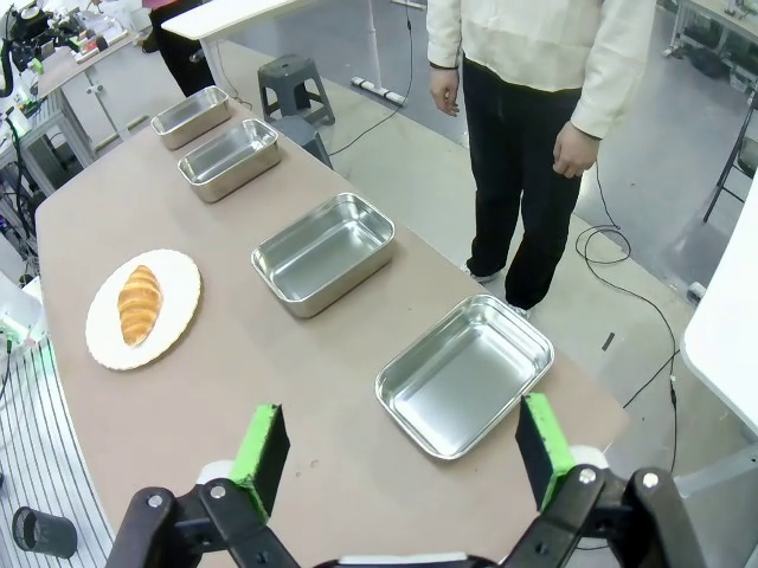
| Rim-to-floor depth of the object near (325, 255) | 4.9 centimetres |
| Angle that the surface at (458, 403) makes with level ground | 1° |
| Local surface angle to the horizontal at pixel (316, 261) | 1° |
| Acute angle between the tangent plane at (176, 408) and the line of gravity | 90° |
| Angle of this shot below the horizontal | 54° |
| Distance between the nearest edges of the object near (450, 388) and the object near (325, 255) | 12.6 centimetres |
